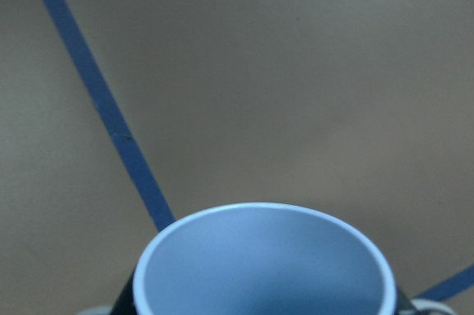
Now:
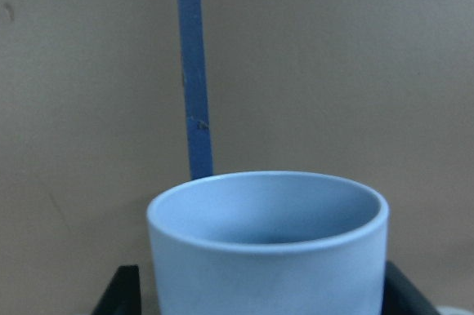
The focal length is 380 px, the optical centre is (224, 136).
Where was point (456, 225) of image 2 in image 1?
[390, 133]
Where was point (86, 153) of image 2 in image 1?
[39, 199]
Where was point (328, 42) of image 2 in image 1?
[206, 23]
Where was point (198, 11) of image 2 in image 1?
[85, 44]
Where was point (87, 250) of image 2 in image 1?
[71, 279]
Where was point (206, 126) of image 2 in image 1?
[130, 137]
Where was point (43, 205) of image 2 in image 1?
[21, 255]
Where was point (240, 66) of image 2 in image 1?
[139, 75]
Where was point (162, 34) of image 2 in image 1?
[62, 76]
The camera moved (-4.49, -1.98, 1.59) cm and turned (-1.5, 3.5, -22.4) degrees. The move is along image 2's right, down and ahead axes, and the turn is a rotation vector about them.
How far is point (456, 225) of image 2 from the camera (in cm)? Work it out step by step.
In image 1: (390, 133)
Lens distortion: small
Without the rotation = (390, 133) rotated by (1.5, -3.5, 22.4) degrees = (354, 181)
Parallax in x = 354 - 456 = -102 px
Pixels from centre = 354 - 224 = 130 px
Depth = (focal length * move right - pixels from centre * move ahead) / parallax = (380 * (-4.49) - 130 * 1.59) / (-102) = (-1706.2 - 206.7) / (-102) = -1912.9 / (-102) = 18.8 cm
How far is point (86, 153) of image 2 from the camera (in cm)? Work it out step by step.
In image 1: (39, 199)
Lens distortion: small
Without the rotation = (39, 199) rotated by (1.5, -3.5, 22.4) degrees = (2, 109)
Parallax in x = 2 - 86 = -84 px
Pixels from centre = 2 - 224 = -222 px
Depth = (focal length * move right - pixels from centre * move ahead) / parallax = (380 * (-4.49) - (-222) * 1.59) / (-84) = (-1706.2 - (-352.98)) / (-84) = -1353.22 / (-84) = 16.1 cm
